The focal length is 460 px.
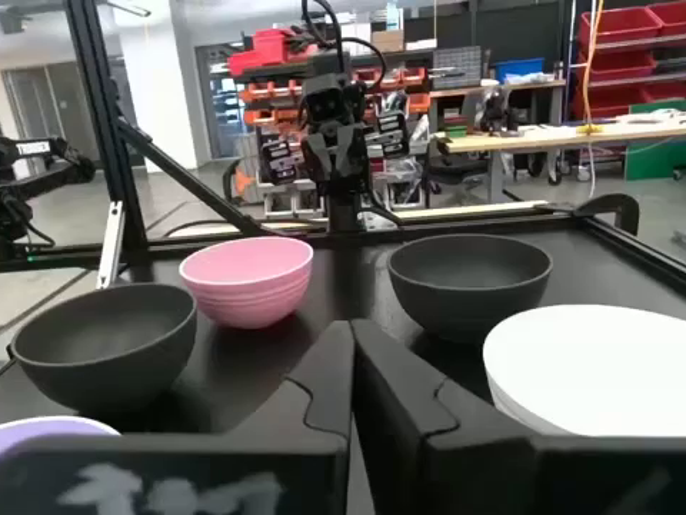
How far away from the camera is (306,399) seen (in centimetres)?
6.7

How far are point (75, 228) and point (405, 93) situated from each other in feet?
8.31

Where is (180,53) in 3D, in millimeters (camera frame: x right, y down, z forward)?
(-1737, -2174, 4789)

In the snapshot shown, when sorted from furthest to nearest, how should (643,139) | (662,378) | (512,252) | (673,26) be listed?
(673,26) > (643,139) > (512,252) > (662,378)

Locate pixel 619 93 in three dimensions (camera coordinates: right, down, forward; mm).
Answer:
(2336, -1392, 4119)

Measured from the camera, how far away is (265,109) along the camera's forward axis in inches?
106.52

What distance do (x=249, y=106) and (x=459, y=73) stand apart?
1.93 metres

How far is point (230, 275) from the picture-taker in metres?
0.57

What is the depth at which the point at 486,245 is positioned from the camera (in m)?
0.53

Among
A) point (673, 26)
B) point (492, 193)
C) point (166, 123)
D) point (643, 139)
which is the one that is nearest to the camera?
point (643, 139)

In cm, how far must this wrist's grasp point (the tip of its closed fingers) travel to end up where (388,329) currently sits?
39.1

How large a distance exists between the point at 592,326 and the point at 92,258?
0.78 m

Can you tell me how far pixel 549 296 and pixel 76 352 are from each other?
501 millimetres

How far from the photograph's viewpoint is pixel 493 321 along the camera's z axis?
414 millimetres

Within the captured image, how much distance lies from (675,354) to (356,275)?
391 millimetres

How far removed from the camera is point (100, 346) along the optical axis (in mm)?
428

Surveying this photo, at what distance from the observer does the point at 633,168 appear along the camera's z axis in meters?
4.25

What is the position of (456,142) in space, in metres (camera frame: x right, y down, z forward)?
(0.593, -0.609, 2.505)

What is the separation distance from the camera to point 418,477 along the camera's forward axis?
0.06 metres

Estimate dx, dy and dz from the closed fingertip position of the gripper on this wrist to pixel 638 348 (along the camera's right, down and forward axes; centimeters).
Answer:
(19.3, 4.1, 21.2)

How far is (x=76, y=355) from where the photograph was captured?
411 mm

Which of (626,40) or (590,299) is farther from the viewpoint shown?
(626,40)

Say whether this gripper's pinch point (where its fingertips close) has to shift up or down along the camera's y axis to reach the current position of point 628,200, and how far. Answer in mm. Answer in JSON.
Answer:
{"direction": "up", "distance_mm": 107}

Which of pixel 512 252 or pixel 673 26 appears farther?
pixel 673 26

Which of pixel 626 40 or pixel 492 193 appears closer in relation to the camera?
pixel 492 193

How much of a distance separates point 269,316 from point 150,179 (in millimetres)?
4579

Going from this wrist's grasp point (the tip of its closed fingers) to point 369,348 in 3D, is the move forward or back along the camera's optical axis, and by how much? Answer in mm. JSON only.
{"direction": "back", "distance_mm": 21}
